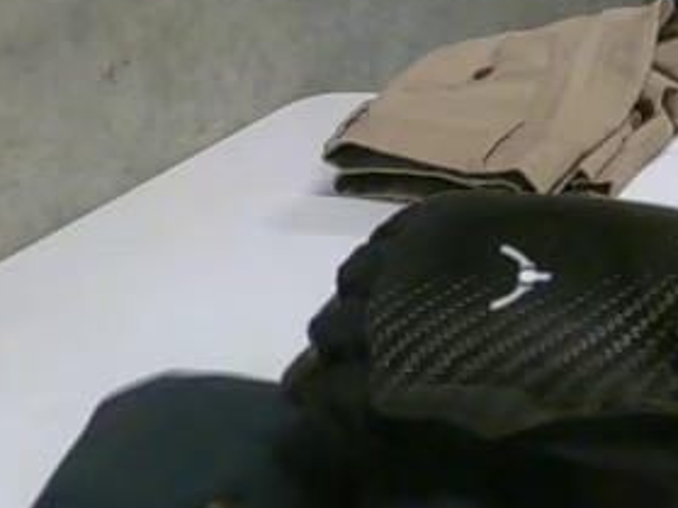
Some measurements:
Comparing how far the point at (x=628, y=244) and the point at (x=560, y=54) are from the camera, the farther is the point at (x=560, y=54).
The point at (x=550, y=166) is at a depth of 59.7 centimeters.
Looking through the camera, the point at (x=20, y=307) is about 67.9 centimeters away.
The direct distance between the point at (x=628, y=244) and the point at (x=244, y=64) works out to 75.7 centimeters.
The distance from the camera to the point at (x=244, y=64) comes out to 96.7 centimeters.
From the look of it, the point at (x=567, y=8) is 147.2 centimeters from the camera.
A string stretched from the point at (x=550, y=166) to the point at (x=567, y=8) would measure 95.9 centimeters.
